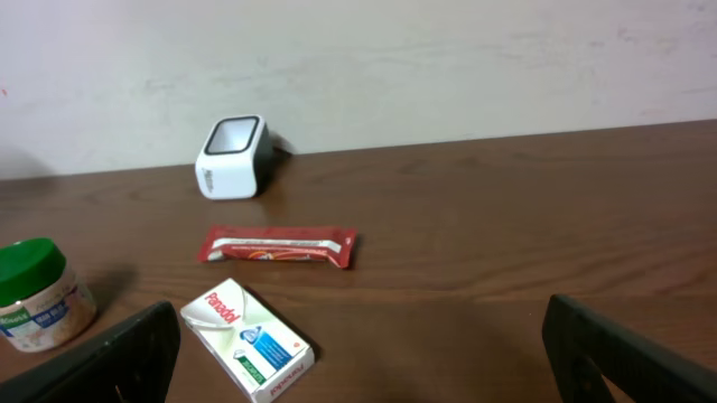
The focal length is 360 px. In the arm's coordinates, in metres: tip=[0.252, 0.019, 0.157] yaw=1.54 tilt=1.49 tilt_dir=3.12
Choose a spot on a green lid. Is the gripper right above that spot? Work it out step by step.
Green lid: at (34, 259)
Where the gripper would land: below the image
Error right in the image ≈ -0.284 m
Error up in the image ≈ 0.170 m
Image right, in the arm's axes = (cos(yaw), sin(yaw)) = (cos(1.54), sin(1.54)) = (0.031, 1.000)
Image up, in the arm's axes = (-sin(yaw), cos(yaw)) = (-1.000, 0.031)
Move = error right × image right + error up × image up = -0.284 × (0.031, 1.000) + 0.170 × (-1.000, 0.031) = (-0.179, -0.279) m
Goal = tip + move = (0.252, 0.019) + (-0.179, -0.279) = (0.073, -0.260) m
Distance to move = √((-0.179)² + (-0.279)²) = 0.331 m
Lined up (within 0.02 m)? 0.331 ≥ 0.02, so no
